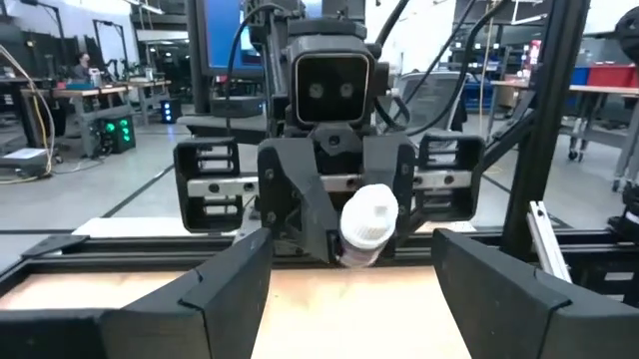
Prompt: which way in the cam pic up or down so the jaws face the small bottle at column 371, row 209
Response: up

